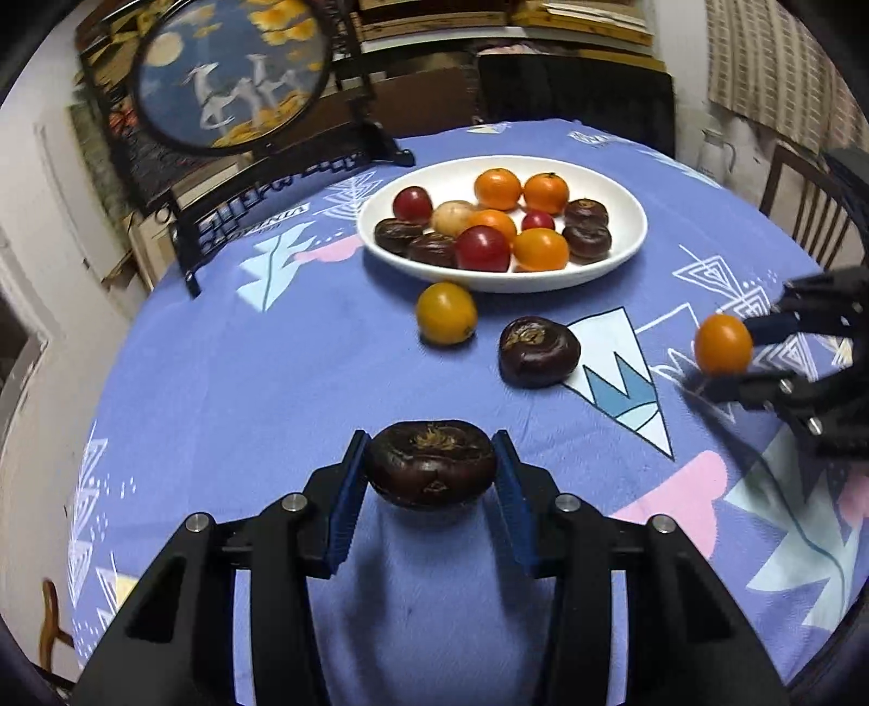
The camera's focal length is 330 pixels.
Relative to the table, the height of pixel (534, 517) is 6.7 cm.
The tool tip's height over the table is 3.2 cm.
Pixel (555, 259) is 2.8 cm above the table.
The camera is 15.2 cm above the table.
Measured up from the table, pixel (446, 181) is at 1.8 cm.
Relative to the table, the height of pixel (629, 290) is 0.0 cm.
